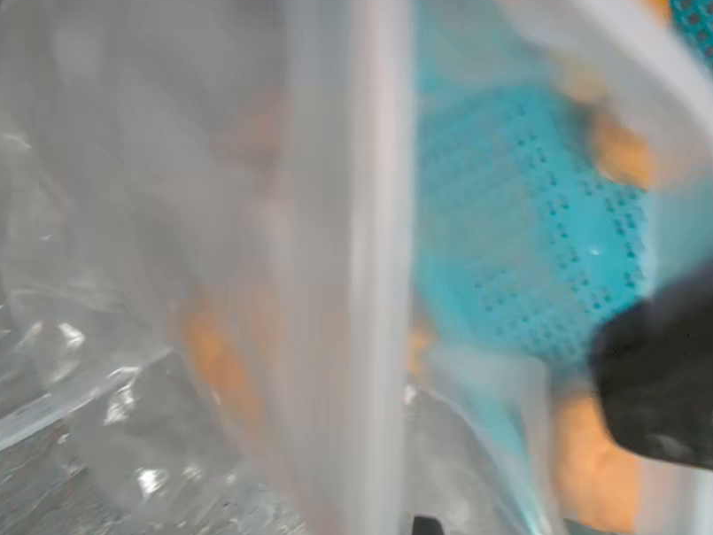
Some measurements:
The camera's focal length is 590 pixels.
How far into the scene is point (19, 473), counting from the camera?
Roughly 33.6 cm from the viewpoint.
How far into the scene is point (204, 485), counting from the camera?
Roughly 34.3 cm from the viewpoint.
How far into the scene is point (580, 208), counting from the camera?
Roughly 36.5 cm from the viewpoint.
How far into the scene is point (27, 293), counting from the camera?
Roughly 33.8 cm from the viewpoint.
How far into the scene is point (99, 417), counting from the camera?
Roughly 33.9 cm from the viewpoint.
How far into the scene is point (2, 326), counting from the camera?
Roughly 33.5 cm from the viewpoint.
